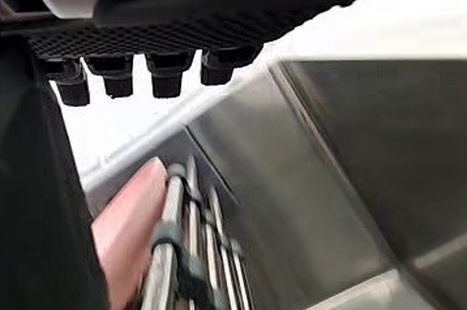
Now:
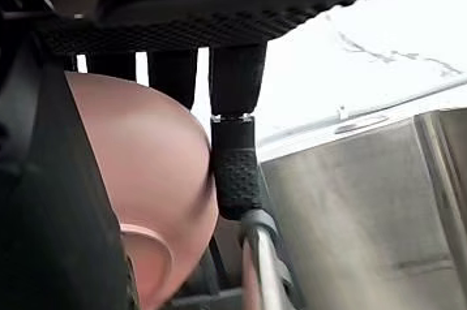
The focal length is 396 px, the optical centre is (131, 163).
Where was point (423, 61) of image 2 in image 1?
hidden
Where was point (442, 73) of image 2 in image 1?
hidden
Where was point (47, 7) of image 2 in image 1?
on the gripper
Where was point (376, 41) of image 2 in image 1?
out of view
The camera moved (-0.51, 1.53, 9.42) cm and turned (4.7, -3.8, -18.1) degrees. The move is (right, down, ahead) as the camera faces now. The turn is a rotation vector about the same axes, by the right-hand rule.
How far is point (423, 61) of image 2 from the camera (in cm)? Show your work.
Same point in image 1: hidden, so can't triangulate
Estimated depth ≈ 33.4 cm
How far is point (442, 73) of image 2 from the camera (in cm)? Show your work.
Same point in image 1: hidden, so can't triangulate
Estimated depth ≈ 33.1 cm
